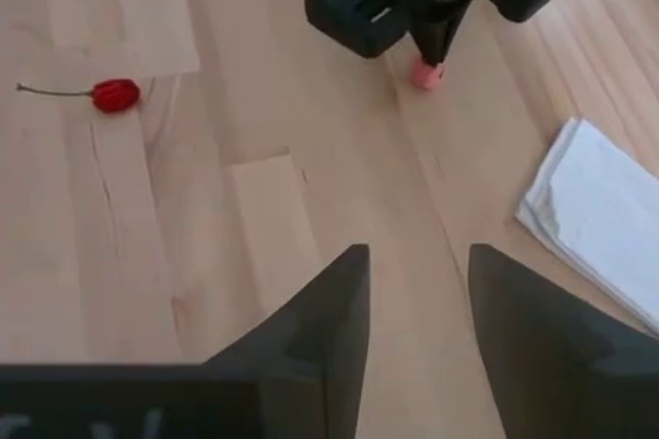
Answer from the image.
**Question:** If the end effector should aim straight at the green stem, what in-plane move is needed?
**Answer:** Approximately 9.7 inches to the left and 0.1 inches up.

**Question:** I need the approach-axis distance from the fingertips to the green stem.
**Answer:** Approx. 8.4 inches.

